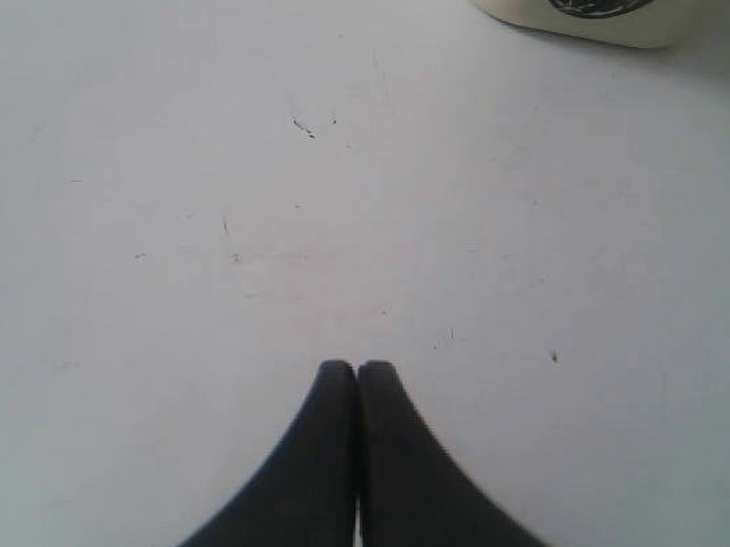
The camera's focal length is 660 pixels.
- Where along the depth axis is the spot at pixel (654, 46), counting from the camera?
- approx. 0.441 m
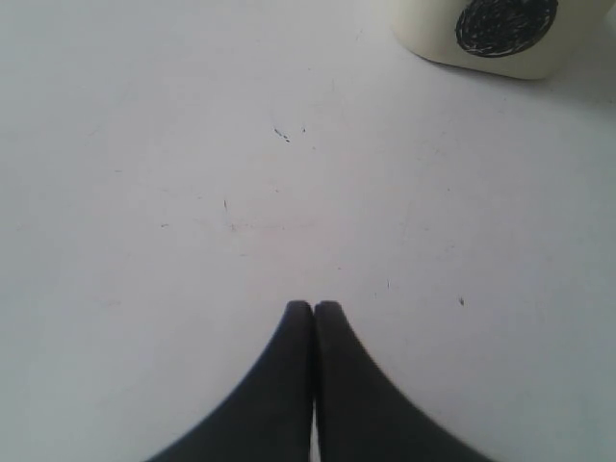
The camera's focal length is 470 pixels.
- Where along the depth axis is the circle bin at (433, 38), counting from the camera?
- approx. 0.417 m
